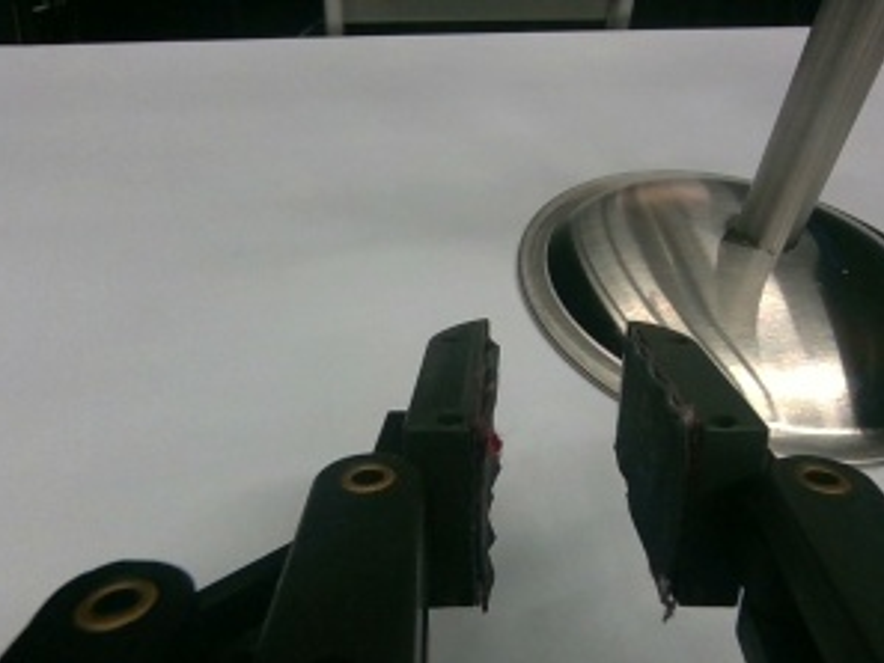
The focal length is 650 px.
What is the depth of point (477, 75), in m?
0.33
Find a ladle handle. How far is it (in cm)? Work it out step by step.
Position in the image: (805, 117)
Endpoints: (784, 102), (846, 131)
Span in the image = sqrt((846 - 784)^2 + (131 - 102)^2) = 68 px
True span: about 1.8 cm
Depth = focal length * true span / span in the image = 650 * 1.8 / 68 = 17.2 cm
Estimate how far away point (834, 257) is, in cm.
20.8
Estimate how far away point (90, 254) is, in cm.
19.6
